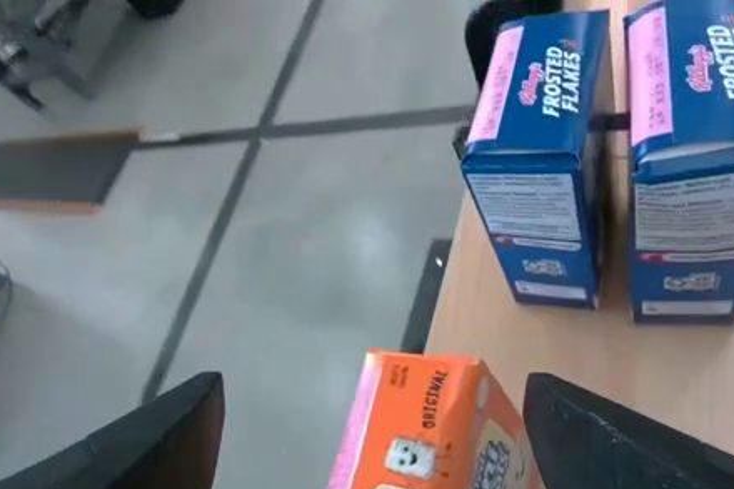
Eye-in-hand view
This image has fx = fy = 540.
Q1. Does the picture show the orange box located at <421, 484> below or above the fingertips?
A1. Below

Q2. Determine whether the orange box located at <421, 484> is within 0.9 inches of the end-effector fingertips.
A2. No

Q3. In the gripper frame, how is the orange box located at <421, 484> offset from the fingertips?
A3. Right by 0.6 inches / down by 1.6 inches / forward by 1.0 inches

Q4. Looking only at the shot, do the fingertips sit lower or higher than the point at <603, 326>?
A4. Lower

